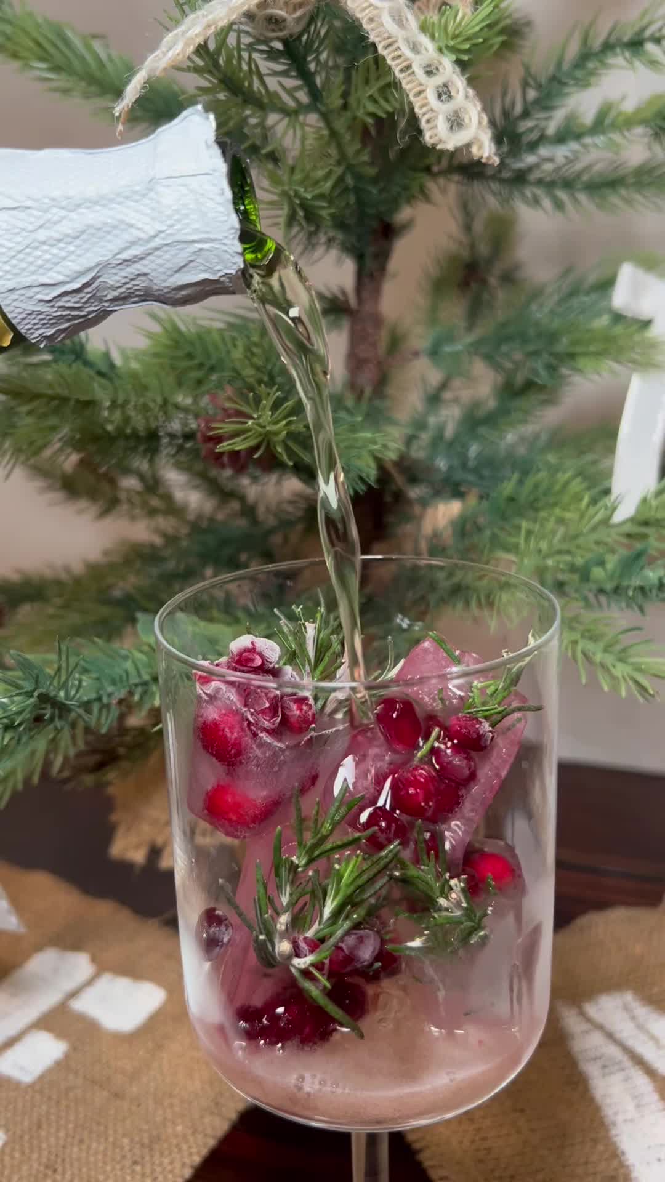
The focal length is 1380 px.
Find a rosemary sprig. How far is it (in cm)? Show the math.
Pixel: (317, 896)
Endpoints: (294, 976), (348, 787)
Apparent size = √((348 - 294)² + (976 - 787)²) = 197 px
True size ≈ 3.8 cm
Depth = focal length × true size / apparent size = 1380 × 3.8 / 197 = 26.6 cm
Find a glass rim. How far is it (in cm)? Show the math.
Pixel: (370, 682)
Endpoints: (154, 629), (559, 619)
Apparent size = √((559 - 154)² + (629 - 619)²) = 405 px
True size ≈ 8.2 cm
Depth = focal length × true size / apparent size = 1380 × 8.2 / 405 = 27.9 cm
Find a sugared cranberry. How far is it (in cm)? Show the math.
Pixel: (236, 810)
Endpoints: (204, 804), (270, 816)
Apparent size = √((270 - 204)² + (816 - 804)²) = 67 px
True size ≈ 1.4 cm
Depth = focal length × true size / apparent size = 1380 × 1.4 / 67 = 28.8 cm
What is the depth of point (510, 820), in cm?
29.0
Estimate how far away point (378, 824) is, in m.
0.268
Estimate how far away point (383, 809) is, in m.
0.270
